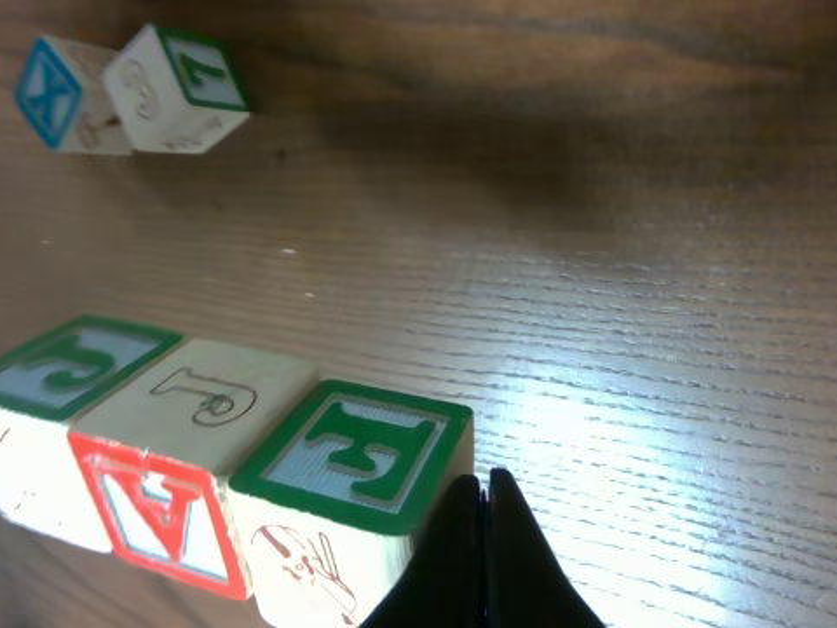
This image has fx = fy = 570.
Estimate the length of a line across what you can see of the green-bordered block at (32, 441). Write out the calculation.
Real span ≈ 3.9 cm
Edges: (7, 517), (74, 319)
Apparent span = √((74 − 7)² + (517 − 319)²) = 209 px
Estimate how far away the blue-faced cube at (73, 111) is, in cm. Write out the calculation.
Real span ≈ 3.9 cm
Edges: (72, 152), (77, 42)
Apparent span = √((77 − 72)² + (152 − 42)²) = 110 px
Distance from the camera = focal length × real span / apparent span = 570 × 3.9 / 110 = 20.2 cm
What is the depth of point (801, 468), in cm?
15.5
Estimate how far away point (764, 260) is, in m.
0.149
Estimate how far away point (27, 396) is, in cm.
9.7
